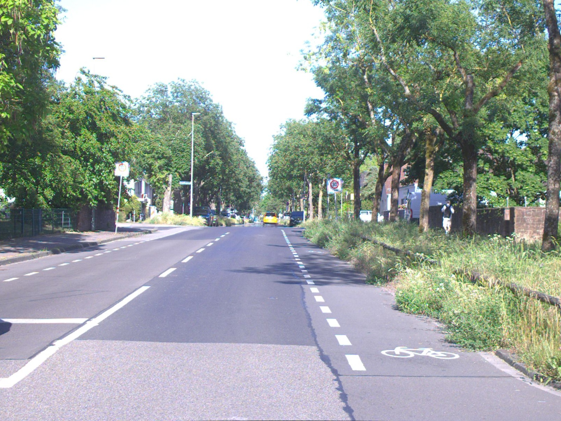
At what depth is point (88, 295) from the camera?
18.1 metres

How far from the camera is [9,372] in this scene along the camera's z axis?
1007 centimetres

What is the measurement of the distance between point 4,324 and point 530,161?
4750cm

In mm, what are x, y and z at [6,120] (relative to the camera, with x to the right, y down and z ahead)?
(-7109, -2323, 31144)

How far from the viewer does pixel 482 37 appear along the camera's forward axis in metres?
35.9

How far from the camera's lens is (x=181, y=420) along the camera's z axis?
805 centimetres

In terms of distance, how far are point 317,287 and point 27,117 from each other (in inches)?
540

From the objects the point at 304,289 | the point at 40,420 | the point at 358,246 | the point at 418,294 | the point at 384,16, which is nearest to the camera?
the point at 40,420

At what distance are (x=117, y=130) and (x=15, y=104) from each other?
26.8 m

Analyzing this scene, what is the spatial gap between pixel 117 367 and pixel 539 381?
3659 mm

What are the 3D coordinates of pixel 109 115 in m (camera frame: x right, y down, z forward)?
(-7.83, -4.33, 54.97)

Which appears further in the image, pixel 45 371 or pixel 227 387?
pixel 45 371

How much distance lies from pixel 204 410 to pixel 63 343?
12.2ft

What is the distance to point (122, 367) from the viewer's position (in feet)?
34.1

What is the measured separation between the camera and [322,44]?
47.9 m

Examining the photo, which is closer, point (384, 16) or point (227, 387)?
point (227, 387)

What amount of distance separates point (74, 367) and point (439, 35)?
2161 cm

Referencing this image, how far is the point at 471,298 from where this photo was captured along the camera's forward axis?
13483 mm

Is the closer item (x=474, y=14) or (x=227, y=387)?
(x=227, y=387)

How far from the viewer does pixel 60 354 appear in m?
11.1

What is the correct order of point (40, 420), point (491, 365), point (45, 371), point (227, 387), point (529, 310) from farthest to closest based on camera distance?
point (529, 310), point (491, 365), point (45, 371), point (227, 387), point (40, 420)

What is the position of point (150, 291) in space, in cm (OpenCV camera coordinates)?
(-208, 128, 1919)

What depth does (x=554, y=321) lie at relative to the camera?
11.9 meters
